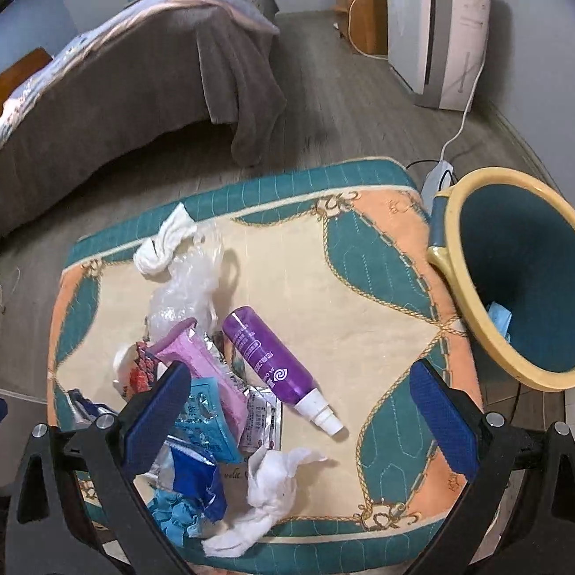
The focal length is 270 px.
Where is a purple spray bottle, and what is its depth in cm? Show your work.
Position in the image: (273, 363)
Edge pixels: (270, 388), (299, 361)
Size in pixels = sqrt((299 - 270)^2 + (388 - 361)^2) = 40 px
Physical size ≈ 3.0 cm
Depth = focal length * physical size / size in pixels = 270 * 3.0 / 40 = 20.2 cm
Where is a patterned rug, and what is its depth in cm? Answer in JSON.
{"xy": [348, 283], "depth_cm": 24.1}
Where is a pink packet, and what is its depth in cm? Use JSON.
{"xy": [211, 372], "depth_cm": 17.8}
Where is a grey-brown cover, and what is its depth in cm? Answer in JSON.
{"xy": [105, 102], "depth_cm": 45.5}
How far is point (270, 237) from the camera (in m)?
0.28
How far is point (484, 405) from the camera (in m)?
0.37
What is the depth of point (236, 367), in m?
0.23
